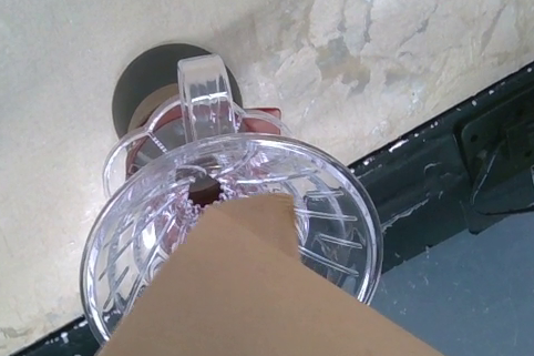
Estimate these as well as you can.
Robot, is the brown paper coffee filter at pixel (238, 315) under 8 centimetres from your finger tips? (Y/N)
Y.
